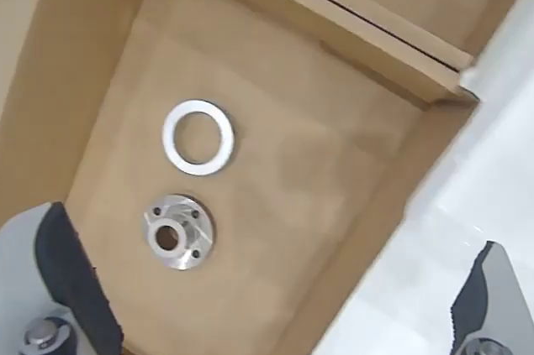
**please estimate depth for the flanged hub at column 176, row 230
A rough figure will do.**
28 cm from the camera.

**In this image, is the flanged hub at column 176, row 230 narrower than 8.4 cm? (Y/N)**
Y

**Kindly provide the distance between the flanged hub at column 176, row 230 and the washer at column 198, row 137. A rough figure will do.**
Straight line: 7 cm.

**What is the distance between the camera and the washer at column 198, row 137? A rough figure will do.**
The washer at column 198, row 137 sits about 28 cm away.

